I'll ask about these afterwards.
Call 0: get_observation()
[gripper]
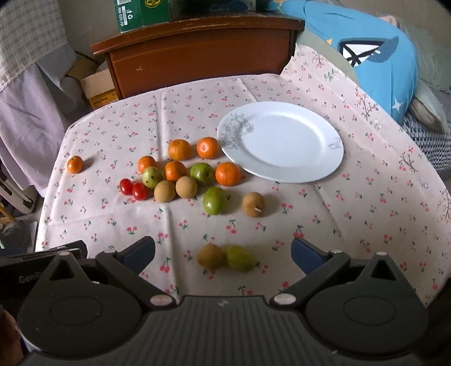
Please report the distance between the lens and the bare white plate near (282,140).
32.6 cm
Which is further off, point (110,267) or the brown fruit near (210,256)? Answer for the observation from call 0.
The brown fruit near (210,256)
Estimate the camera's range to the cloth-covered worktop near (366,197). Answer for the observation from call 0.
25.2 cm
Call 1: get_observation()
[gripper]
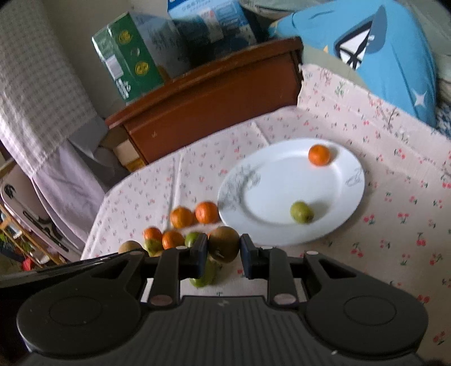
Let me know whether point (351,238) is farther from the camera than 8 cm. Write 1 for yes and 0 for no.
1
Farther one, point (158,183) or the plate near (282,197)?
Point (158,183)
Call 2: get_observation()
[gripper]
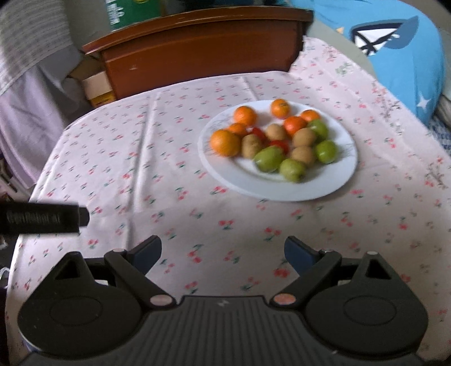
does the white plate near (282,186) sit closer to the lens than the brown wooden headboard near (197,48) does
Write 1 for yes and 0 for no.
1
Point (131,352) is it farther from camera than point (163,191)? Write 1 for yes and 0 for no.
0
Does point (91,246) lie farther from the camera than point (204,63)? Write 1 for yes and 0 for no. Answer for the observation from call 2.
0
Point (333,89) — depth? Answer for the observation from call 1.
31.2 cm
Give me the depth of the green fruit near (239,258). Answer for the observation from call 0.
19.6 cm
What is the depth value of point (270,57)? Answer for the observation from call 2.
40.1 cm
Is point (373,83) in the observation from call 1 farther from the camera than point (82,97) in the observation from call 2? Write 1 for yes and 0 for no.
0
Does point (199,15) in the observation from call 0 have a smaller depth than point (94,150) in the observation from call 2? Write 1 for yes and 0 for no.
0
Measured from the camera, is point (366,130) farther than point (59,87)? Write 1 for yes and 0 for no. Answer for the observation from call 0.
0
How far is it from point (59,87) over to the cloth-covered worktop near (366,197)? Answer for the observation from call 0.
77.4 cm
